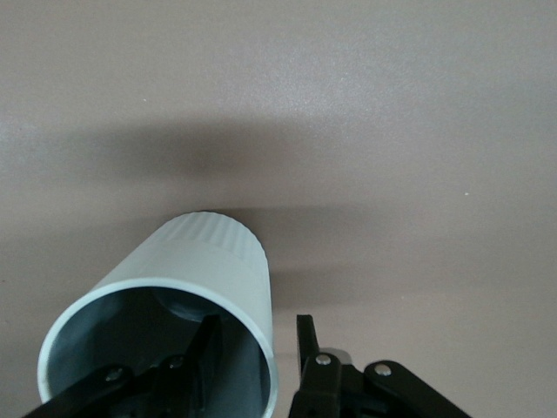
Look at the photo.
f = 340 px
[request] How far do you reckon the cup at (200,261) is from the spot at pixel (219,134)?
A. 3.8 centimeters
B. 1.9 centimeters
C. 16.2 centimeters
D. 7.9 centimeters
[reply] D
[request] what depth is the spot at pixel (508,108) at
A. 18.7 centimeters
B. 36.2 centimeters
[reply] A
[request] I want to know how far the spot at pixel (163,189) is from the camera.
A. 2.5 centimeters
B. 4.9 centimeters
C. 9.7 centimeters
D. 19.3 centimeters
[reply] D
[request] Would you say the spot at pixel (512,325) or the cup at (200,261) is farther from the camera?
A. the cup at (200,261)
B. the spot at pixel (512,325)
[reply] B
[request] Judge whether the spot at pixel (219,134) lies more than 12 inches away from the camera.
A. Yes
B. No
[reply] B
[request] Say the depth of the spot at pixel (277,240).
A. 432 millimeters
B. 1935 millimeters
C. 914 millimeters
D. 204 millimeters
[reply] D
